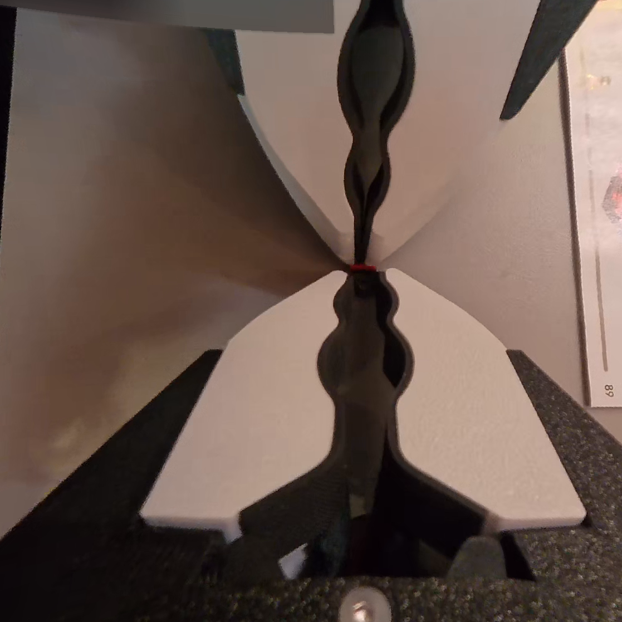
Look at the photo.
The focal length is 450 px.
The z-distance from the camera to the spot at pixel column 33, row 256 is 0.168 m.
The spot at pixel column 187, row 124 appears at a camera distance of 0.164 m.
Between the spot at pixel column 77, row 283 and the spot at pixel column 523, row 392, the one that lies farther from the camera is the spot at pixel column 77, row 283.
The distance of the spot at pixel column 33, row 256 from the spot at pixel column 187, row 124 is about 0.069 m.
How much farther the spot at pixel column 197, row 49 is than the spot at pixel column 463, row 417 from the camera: 0.089 m.
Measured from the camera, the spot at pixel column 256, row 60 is 0.095 m away.
